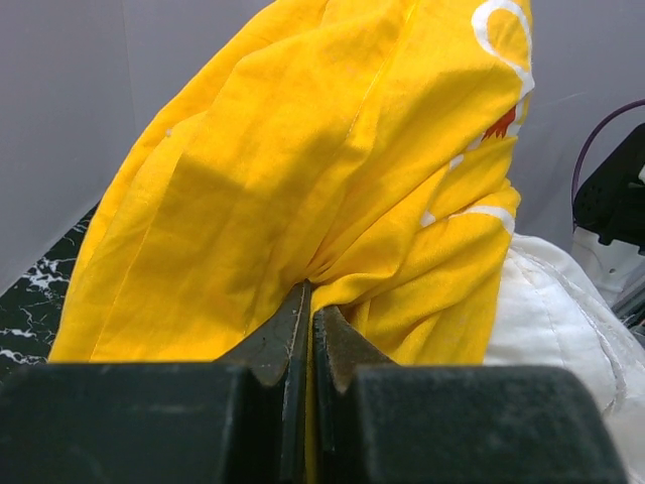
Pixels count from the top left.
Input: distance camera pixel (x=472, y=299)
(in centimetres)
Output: Approx. 14.6 cm.
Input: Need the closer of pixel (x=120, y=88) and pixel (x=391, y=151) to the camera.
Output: Pixel (x=391, y=151).
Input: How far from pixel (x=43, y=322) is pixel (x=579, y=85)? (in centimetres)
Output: Approx. 84.3 cm.
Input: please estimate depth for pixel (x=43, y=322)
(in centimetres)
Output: Approx. 58.4 cm.
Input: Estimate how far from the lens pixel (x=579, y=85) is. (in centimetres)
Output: Approx. 53.8 cm.
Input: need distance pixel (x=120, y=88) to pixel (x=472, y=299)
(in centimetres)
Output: Approx. 78.9 cm.
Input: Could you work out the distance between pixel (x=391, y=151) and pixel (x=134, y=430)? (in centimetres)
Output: Approx. 12.1 cm.
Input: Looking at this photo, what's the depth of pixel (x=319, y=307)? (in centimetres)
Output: Approx. 11.8 cm.
